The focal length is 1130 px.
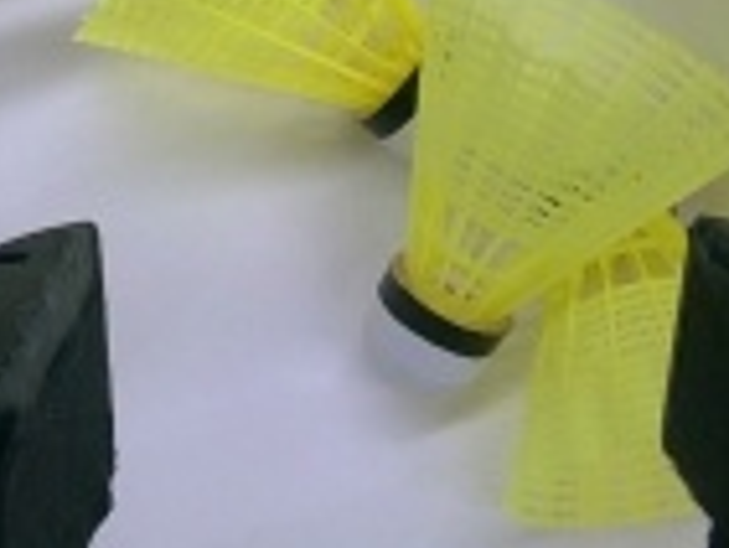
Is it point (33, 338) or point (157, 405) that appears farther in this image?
point (157, 405)

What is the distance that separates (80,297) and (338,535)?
0.143 m

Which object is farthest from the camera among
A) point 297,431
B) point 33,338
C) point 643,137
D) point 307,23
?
point 297,431

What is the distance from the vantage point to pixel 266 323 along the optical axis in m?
0.238

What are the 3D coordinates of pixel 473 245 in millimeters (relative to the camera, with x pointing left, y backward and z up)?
(-19, -205, 5)

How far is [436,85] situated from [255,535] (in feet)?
0.323

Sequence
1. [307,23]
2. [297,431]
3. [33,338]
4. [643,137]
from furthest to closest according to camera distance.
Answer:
[297,431]
[307,23]
[643,137]
[33,338]

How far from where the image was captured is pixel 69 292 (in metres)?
0.099

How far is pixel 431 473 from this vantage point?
23.7cm

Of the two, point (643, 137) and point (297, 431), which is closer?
point (643, 137)

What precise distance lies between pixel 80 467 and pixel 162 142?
153mm

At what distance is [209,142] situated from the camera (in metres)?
0.243

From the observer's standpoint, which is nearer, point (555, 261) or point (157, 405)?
point (555, 261)

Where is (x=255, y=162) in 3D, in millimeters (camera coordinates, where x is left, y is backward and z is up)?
(24, -243, 24)

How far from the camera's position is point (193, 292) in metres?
0.237

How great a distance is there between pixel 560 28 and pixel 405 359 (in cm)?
6.8

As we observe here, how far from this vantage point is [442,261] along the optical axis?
20.8 cm

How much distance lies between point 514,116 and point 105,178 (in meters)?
0.092

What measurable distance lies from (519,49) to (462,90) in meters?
0.014

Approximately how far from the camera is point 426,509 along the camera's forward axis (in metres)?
0.235

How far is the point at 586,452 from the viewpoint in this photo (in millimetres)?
213

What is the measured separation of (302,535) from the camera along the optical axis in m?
0.231

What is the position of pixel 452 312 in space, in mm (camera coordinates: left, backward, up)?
(-16, -209, -7)
